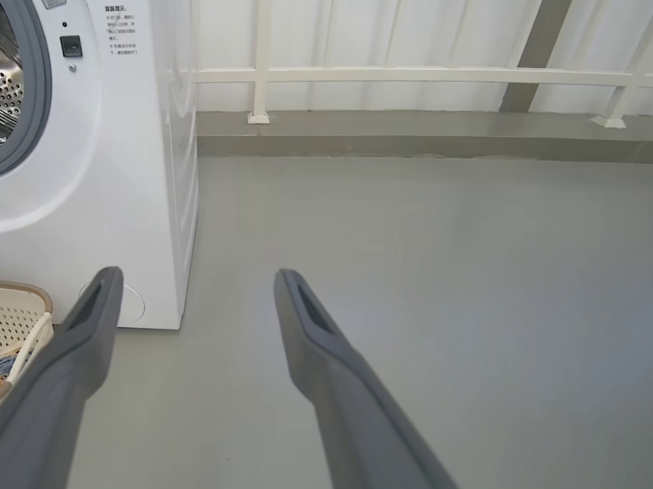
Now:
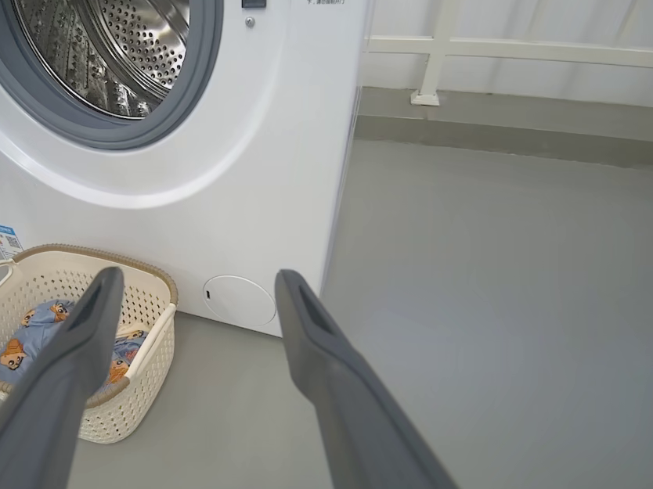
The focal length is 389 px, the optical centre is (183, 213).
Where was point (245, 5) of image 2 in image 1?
[66, 55]
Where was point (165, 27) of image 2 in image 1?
[15, 68]
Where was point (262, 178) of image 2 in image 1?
[105, 191]
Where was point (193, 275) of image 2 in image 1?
[66, 285]
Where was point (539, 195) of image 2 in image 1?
[348, 185]
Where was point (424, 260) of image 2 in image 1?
[265, 247]
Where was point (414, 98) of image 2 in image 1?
[250, 118]
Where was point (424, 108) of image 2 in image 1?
[258, 126]
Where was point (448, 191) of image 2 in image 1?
[281, 190]
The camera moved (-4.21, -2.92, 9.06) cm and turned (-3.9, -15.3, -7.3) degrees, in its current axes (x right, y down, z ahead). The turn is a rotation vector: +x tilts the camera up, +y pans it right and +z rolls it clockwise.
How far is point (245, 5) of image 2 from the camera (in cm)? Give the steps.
Match in image 1: (66, 55)
Lens distortion: small
Without the rotation = (66, 55) rotated by (3.9, 15.3, 7.3) degrees = (193, 23)
Disparity in x = 193 - 245 = -52 px
Pixels from centre = 193 - 183 = 10 px
Depth = (focal length * move right - pixels from centre * move ahead) / disparity = (389 * (-4.21) - 10 * 9.06) / (-52) = (-1637.69 - 90.6) / (-52) = -1728.29 / (-52) = 33.2 cm
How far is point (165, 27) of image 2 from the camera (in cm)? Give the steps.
Match in image 1: (15, 68)
Lens distortion: small
Without the rotation = (15, 68) rotated by (3.9, 15.3, 7.3) degrees = (145, 35)
Disparity in x = 145 - 165 = -20 px
Pixels from centre = 145 - 183 = -38 px
Depth = (focal length * move right - pixels from centre * move ahead) / disparity = (389 * (-4.21) - (-38) * 9.06) / (-20) = (-1637.69 - (-344.28)) / (-20) = -1293.41 / (-20) = 64.7 cm
